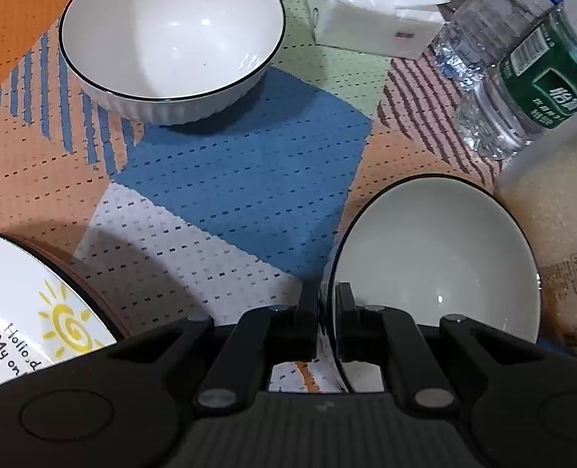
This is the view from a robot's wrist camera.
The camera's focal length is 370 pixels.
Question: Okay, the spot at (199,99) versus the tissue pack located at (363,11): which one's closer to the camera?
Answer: spot at (199,99)

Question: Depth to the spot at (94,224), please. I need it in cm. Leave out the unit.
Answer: 17.7

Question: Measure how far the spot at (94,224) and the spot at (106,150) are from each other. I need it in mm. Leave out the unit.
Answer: 43

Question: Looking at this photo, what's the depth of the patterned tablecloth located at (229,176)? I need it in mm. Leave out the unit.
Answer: 203

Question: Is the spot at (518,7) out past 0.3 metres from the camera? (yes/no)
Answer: no

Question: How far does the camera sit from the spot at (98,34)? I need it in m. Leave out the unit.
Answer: 0.164

